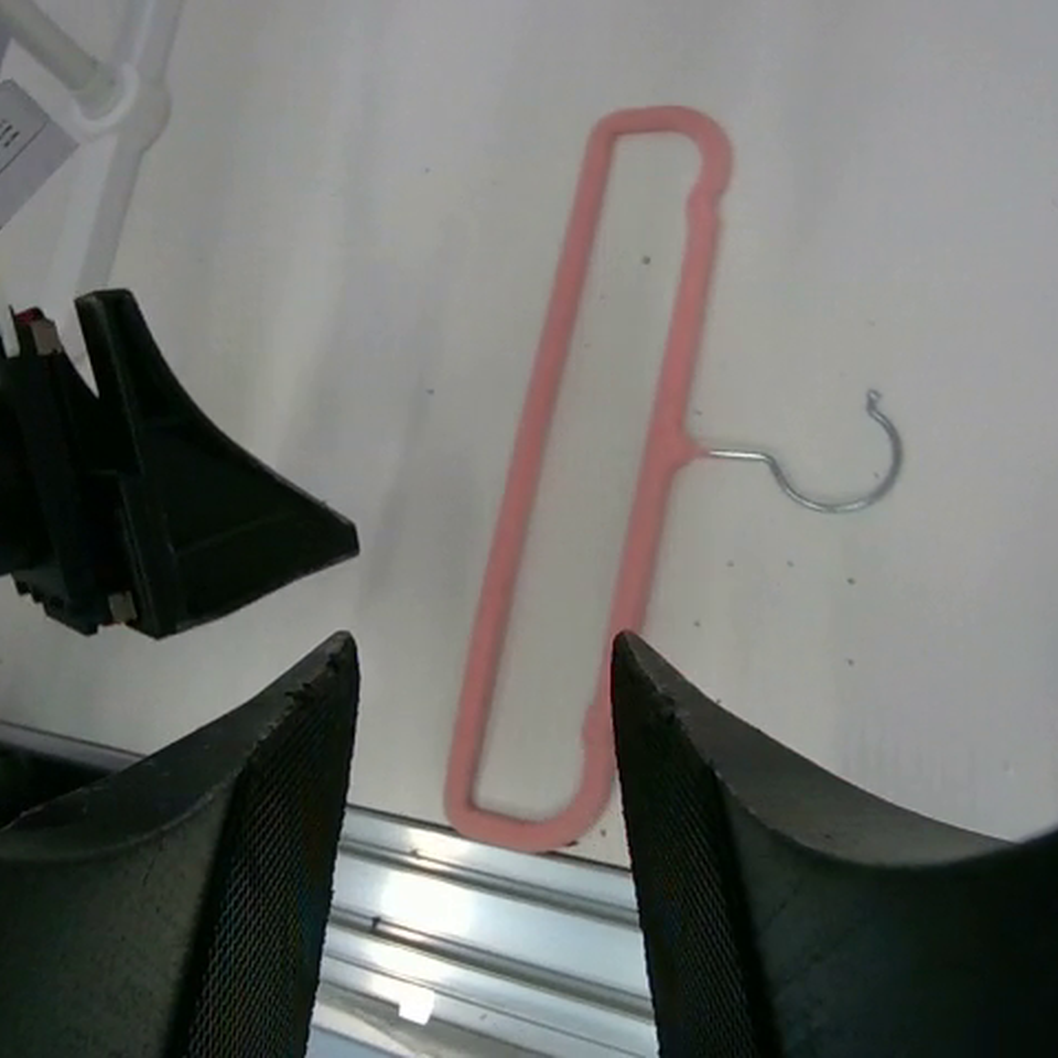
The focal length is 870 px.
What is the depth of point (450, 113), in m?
0.475
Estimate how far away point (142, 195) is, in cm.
56.6
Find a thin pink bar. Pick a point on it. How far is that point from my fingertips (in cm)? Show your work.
Where the fingertips would meet: pixel (483, 653), depth ≈ 14.9 cm
Thin pink bar: pixel (673, 450), depth ≈ 36.8 cm
Forward = object depth − fingertip depth = 36.8 − 14.9 = 21.9 cm
Right of the fingertips ≈ 7.5 cm
Down from the fingertips ≈ -5.7 cm
Distance = √(forward² + right² + down²) = √(21.9² + 7.5² + (-5.7)²) = 23.8 cm
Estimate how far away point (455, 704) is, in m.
0.381
